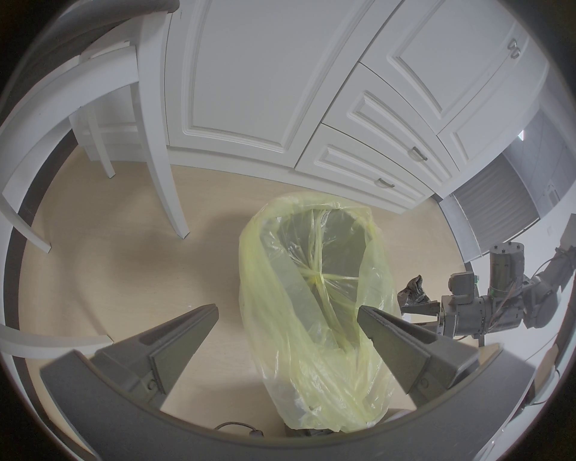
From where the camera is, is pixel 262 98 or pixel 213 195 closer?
pixel 262 98

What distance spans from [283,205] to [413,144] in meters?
0.55

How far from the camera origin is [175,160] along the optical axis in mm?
414

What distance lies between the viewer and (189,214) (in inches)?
15.21

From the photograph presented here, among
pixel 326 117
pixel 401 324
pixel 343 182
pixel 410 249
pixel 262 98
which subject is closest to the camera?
pixel 401 324

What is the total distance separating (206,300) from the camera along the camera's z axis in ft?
1.02

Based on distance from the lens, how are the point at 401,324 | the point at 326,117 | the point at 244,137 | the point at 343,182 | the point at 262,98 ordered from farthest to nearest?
1. the point at 343,182
2. the point at 244,137
3. the point at 326,117
4. the point at 262,98
5. the point at 401,324

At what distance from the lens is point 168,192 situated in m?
0.22

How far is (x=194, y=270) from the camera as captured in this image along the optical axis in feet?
1.09

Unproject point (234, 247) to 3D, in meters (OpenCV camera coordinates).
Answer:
(-0.140, 0.044, 0.398)

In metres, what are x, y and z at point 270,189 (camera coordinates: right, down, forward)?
(-0.062, -0.148, 0.541)

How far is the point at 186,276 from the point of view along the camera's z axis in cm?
31.7

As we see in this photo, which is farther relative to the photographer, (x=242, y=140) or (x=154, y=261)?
(x=242, y=140)

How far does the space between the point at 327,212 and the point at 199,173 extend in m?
0.45

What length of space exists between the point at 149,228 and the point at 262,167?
39.0 cm

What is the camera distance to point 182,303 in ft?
0.94

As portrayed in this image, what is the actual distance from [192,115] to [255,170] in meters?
0.26

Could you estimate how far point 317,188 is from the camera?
2.031 feet

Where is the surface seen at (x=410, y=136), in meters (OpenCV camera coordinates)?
(0.400, -0.308, 0.372)

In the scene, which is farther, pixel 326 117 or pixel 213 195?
pixel 213 195

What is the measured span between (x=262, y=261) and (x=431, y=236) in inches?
59.31

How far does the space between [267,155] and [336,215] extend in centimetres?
32.1

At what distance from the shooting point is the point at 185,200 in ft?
1.31
